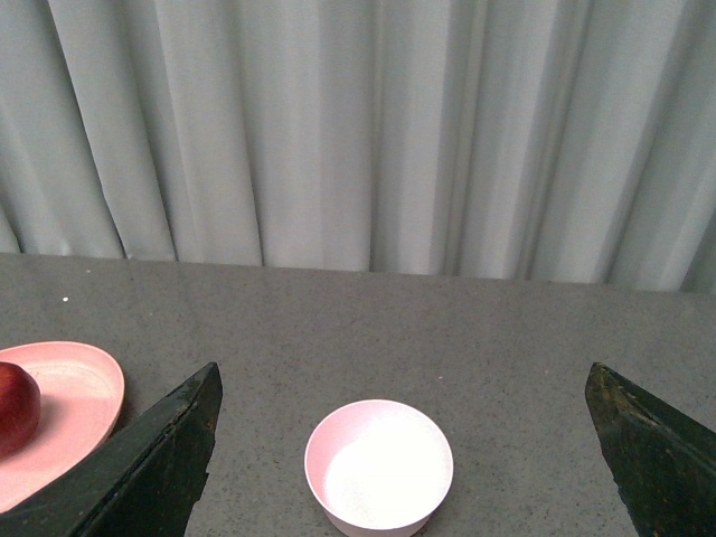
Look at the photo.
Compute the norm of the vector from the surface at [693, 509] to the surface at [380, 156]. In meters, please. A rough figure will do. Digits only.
0.62

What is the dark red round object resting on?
A pink plate.

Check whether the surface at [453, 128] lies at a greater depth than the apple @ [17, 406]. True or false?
True

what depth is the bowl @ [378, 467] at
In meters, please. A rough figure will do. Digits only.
0.41

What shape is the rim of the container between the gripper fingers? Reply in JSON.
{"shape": "round"}

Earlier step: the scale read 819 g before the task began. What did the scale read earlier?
819 g

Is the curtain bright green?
No, it's grey.

